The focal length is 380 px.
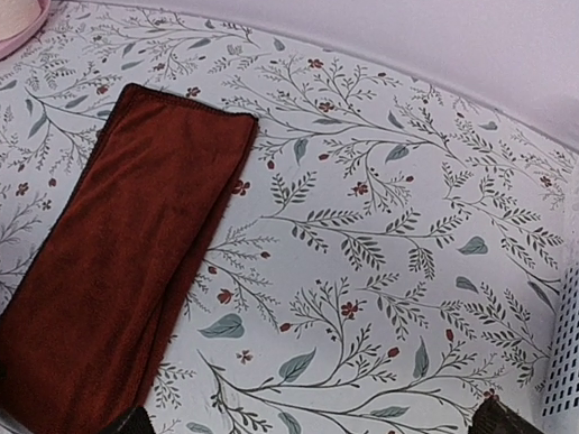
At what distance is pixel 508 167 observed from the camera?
364 millimetres

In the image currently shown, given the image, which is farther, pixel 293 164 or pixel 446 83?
pixel 446 83

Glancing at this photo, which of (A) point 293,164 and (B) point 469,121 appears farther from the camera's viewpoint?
(B) point 469,121

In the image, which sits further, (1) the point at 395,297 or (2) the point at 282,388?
(1) the point at 395,297

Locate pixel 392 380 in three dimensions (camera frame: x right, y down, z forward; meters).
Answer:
(0.076, 0.121, 0.258)

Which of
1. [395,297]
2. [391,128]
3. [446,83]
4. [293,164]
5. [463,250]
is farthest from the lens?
[446,83]

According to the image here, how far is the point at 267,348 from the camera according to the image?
269 mm

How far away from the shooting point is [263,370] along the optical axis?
0.261 meters

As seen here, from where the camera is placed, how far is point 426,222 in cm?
32.6

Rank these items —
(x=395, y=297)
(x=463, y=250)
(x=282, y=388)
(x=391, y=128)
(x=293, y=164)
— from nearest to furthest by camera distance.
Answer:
(x=282, y=388) → (x=395, y=297) → (x=463, y=250) → (x=293, y=164) → (x=391, y=128)

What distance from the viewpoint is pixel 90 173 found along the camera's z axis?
0.325m

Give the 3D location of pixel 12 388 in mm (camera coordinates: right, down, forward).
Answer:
(-225, 134, 231)

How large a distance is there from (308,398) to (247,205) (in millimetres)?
166

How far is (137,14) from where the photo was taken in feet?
1.600

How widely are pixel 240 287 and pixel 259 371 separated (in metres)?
0.067

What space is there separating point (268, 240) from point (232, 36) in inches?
11.57

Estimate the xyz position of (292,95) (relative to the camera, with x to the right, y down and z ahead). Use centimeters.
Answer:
(0.2, -13.0, 39.8)

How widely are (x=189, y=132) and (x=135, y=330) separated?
18.8 cm

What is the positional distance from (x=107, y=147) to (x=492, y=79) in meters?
0.436

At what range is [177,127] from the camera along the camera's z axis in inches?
13.96

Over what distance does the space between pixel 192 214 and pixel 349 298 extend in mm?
142

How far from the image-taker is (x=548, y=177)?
0.361 m

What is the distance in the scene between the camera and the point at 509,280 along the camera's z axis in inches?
11.80
